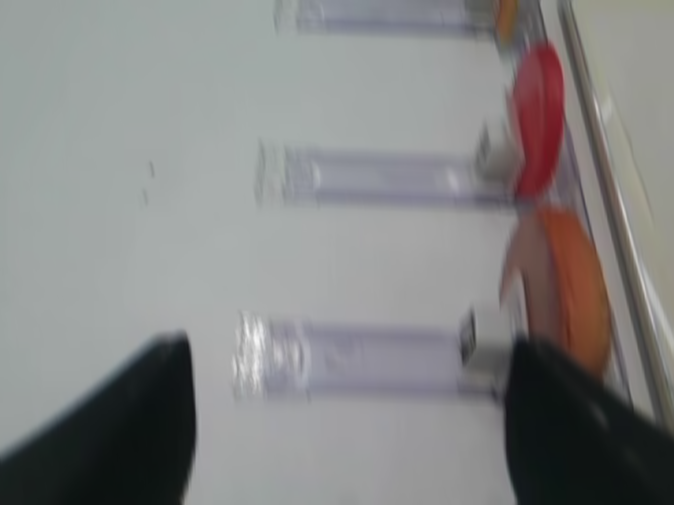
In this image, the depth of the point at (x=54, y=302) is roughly 369 millimeters.
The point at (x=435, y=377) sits 336 millimeters from the camera.
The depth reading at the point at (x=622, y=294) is 356 millimeters.
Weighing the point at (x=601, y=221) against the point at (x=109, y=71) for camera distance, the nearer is the point at (x=601, y=221).
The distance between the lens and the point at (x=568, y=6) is 478 millimeters.
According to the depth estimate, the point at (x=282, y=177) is 410 millimeters from the camera.
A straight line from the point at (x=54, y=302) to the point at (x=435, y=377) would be 205 millimeters long.
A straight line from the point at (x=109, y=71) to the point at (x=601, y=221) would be 335 millimeters long.
